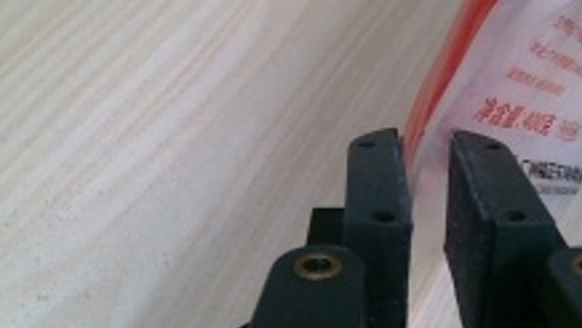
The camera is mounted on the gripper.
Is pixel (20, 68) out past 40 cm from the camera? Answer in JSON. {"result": false}
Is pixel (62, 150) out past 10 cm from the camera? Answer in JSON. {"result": true}
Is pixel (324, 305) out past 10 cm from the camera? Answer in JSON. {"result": false}
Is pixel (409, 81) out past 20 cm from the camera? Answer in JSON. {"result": true}
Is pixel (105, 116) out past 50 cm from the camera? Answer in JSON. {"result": false}
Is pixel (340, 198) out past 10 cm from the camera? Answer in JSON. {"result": true}
